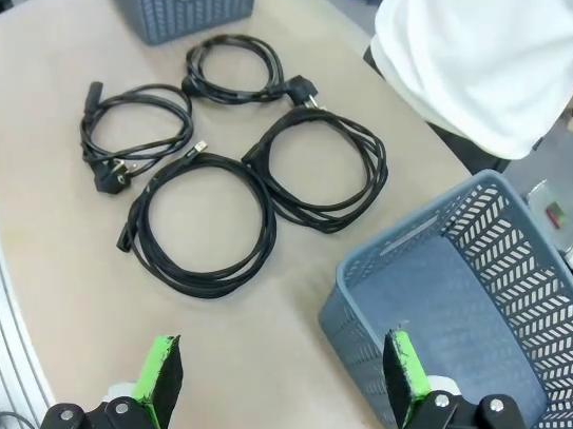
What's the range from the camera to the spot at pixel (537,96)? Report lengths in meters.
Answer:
That's 0.440 meters.
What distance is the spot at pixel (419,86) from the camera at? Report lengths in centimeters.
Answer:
It's about 52.8 centimeters away.
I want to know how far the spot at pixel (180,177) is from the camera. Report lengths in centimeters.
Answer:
Around 44.9 centimeters.
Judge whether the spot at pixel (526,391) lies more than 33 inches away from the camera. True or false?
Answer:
False
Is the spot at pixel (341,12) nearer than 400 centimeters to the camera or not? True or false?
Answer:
True
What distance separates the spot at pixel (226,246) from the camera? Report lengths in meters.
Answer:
It's 0.416 meters away.
